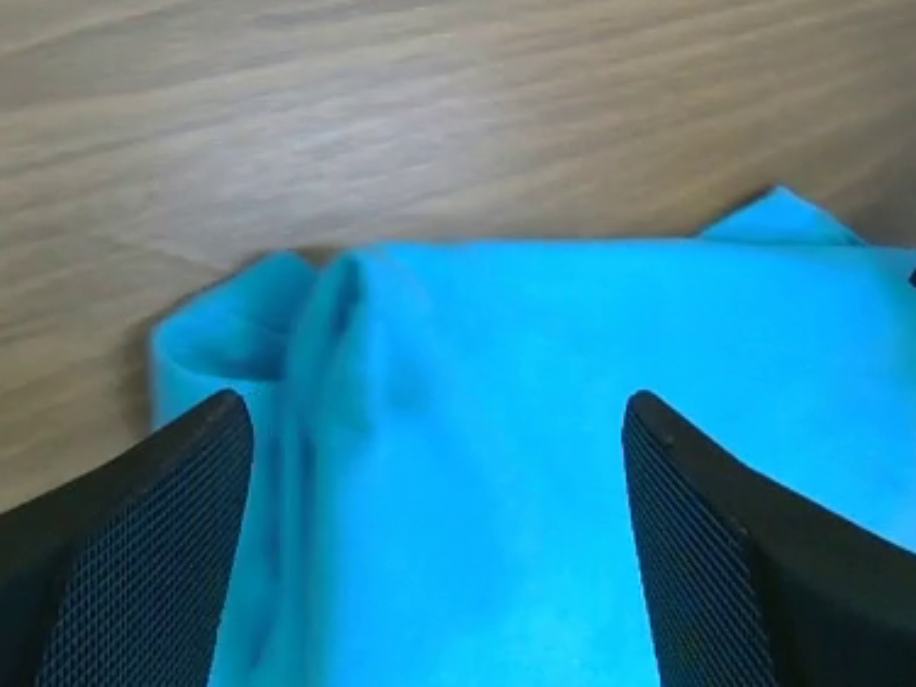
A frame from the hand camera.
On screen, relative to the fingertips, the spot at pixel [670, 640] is lower.
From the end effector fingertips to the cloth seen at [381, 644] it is 83 mm.
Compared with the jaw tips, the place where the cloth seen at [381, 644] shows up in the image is lower.
